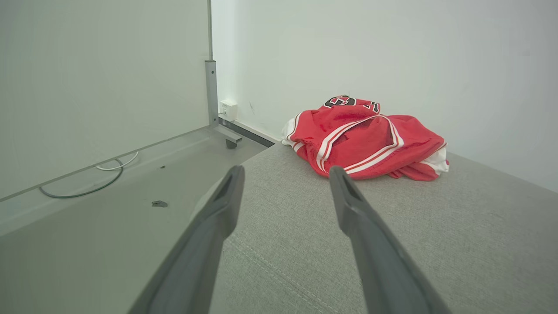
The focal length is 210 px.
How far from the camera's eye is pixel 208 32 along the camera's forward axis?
32.91 inches

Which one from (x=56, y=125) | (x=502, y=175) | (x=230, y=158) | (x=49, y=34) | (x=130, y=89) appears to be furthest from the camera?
(x=230, y=158)

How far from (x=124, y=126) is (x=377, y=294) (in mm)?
921

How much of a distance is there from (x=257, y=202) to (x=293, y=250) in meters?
0.086

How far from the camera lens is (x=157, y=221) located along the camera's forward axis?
633 millimetres

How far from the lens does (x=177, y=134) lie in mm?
916

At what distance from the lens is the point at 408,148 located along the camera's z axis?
31.9cm

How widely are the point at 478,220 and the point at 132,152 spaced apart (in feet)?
3.284

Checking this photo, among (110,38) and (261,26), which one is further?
(261,26)

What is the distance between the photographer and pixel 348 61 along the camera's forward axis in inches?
27.93

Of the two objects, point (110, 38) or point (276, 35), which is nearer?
point (110, 38)

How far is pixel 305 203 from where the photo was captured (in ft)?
0.981

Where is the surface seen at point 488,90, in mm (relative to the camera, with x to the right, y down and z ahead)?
(563, -202, 534)

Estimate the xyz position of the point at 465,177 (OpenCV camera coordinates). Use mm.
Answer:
(337, 21, 364)

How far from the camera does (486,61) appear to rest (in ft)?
1.690

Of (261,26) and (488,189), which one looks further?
(261,26)

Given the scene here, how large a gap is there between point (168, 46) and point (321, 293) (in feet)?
2.937

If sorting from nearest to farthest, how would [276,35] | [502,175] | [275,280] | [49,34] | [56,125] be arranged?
[275,280] < [502,175] < [49,34] < [56,125] < [276,35]

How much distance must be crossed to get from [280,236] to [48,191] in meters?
0.887

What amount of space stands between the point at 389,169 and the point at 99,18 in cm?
85.4

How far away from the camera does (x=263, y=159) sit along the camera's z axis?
39.2 centimetres

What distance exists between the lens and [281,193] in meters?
0.314

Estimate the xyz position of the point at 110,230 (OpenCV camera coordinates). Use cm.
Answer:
(-48.5, 18.6, 58.9)
